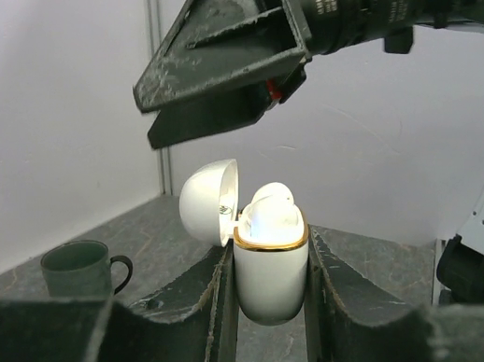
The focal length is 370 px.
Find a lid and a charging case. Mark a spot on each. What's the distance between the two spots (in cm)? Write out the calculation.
Lid: at (209, 200), depth ≈ 11.3 cm
Charging case: at (269, 268), depth ≈ 10.6 cm
Gap across the image ≈ 2.7 cm
Depth gap = 11.3 − 10.6 = 0.7 cm
Straight-line distance = √(gap across the image² + depth gap²) = √(2.7² + 0.7²) = 2.8 cm
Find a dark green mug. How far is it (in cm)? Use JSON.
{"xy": [87, 281], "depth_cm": 52.4}
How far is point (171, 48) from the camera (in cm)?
17.0
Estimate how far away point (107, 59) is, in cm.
81.1
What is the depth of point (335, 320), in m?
0.069
